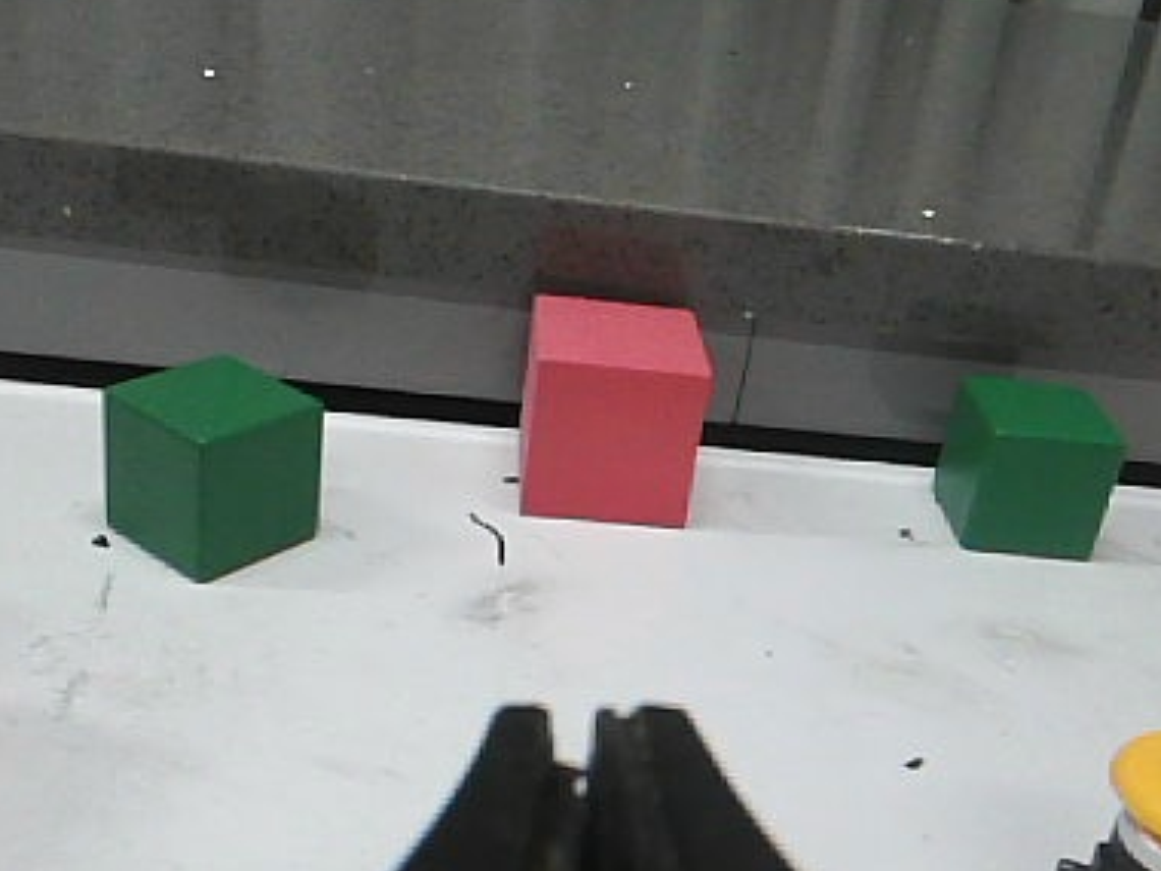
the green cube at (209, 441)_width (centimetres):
6.5
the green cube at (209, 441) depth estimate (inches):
17.3
